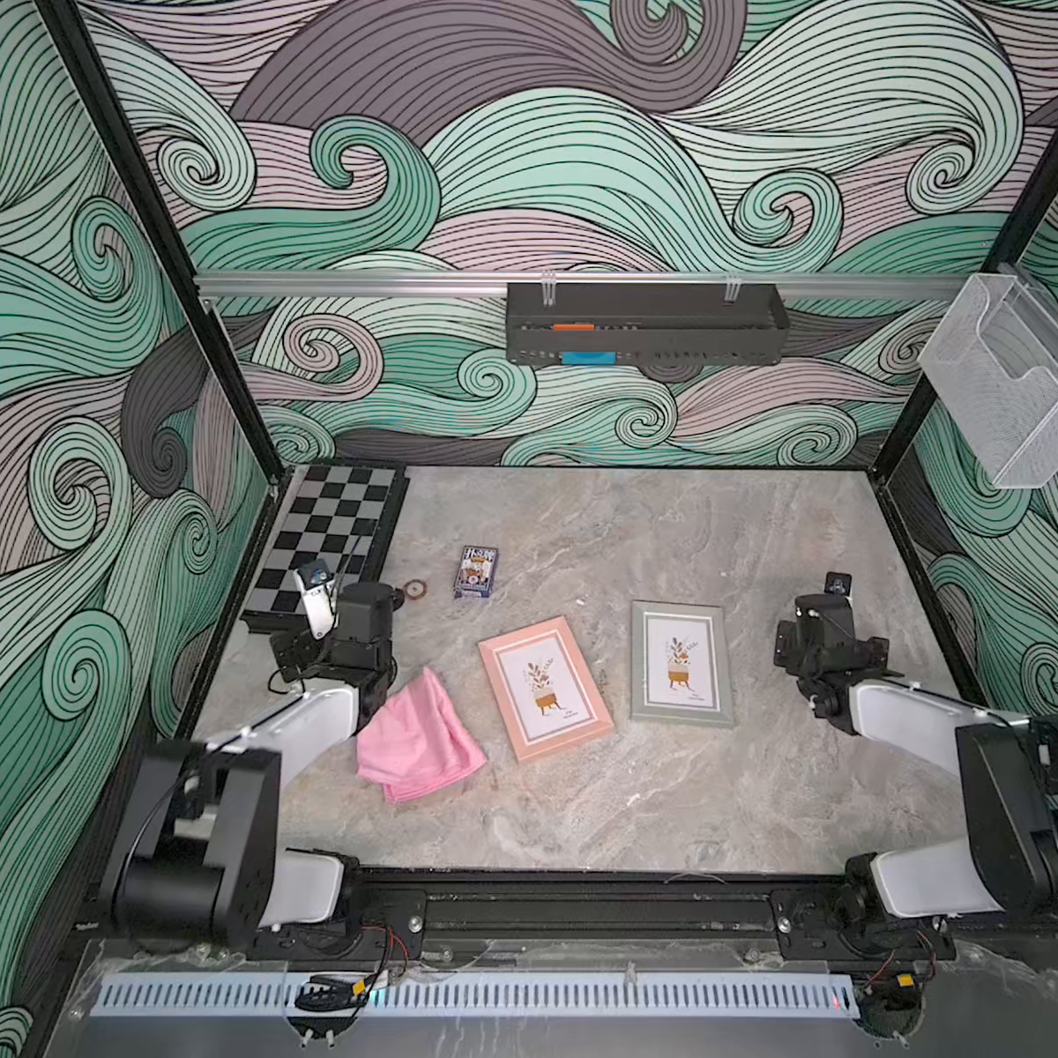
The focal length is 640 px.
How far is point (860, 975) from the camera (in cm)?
72.4
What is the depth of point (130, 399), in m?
0.858
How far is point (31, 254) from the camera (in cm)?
69.4
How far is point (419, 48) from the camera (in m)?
0.764
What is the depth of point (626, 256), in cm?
96.0
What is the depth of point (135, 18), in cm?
73.7
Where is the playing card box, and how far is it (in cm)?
(474, 579), 105.1 cm
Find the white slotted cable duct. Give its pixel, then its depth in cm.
(224, 1002), 70.4 cm
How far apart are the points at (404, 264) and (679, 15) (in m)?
0.468
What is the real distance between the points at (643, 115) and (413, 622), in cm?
78.4
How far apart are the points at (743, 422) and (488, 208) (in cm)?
60.0
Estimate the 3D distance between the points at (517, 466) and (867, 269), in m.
0.680
